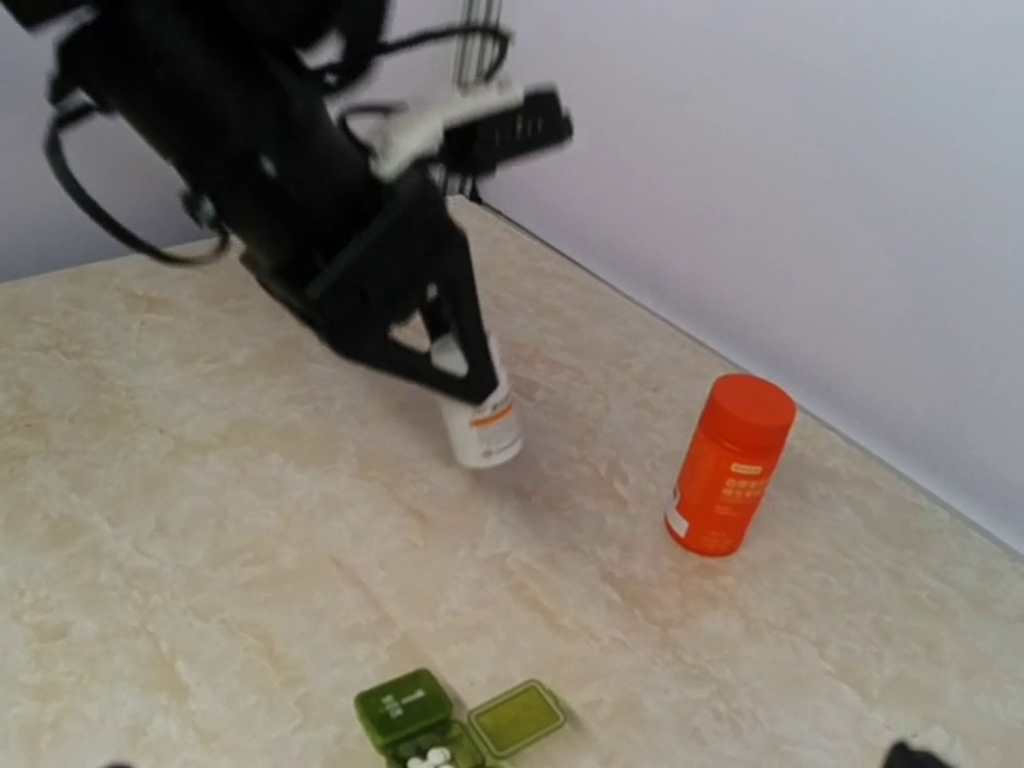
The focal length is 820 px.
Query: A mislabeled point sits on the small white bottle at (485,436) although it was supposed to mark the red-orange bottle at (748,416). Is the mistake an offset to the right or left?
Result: left
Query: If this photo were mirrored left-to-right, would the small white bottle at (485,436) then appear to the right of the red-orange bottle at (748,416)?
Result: yes
